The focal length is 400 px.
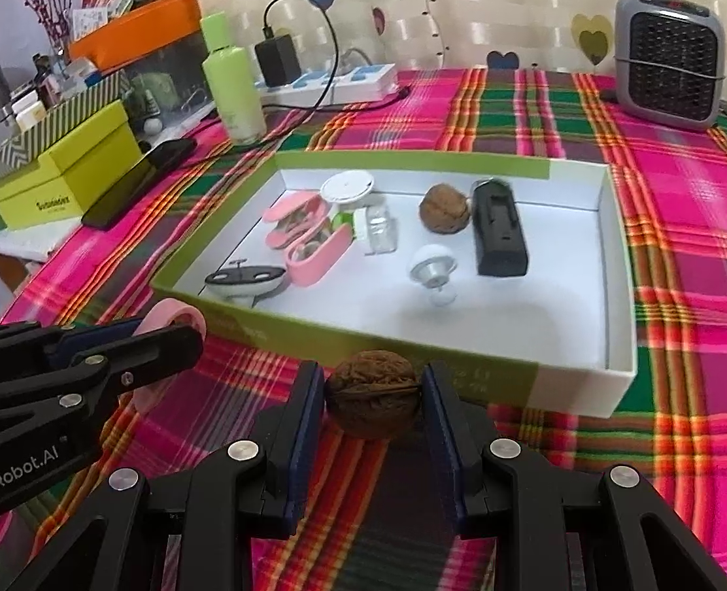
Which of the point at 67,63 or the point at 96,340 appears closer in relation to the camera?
the point at 96,340

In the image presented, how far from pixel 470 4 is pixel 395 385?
0.526 m

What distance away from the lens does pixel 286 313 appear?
0.221m

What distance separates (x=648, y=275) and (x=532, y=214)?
84 mm

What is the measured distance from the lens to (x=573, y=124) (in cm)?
31.4

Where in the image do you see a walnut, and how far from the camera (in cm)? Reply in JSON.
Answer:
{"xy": [371, 401], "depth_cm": 11.7}

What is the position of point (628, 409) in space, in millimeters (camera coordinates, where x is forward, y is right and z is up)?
(139, 112, -50)

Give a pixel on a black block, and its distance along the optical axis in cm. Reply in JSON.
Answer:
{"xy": [497, 229], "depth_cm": 20.1}

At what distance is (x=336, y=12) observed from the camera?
50.5 centimetres

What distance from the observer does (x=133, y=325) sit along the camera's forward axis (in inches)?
5.84

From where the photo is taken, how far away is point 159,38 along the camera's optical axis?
0.460m

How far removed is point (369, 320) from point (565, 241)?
0.123m

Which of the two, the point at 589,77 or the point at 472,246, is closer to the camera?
the point at 472,246

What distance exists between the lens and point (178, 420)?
18.5 cm

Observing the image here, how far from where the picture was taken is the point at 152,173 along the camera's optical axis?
15.36 inches

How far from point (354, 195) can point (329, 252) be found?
0.037 meters

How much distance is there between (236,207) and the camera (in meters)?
0.264

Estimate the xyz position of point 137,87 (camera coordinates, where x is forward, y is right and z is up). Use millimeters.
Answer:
(523, -376, 336)

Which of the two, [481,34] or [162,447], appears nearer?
[162,447]
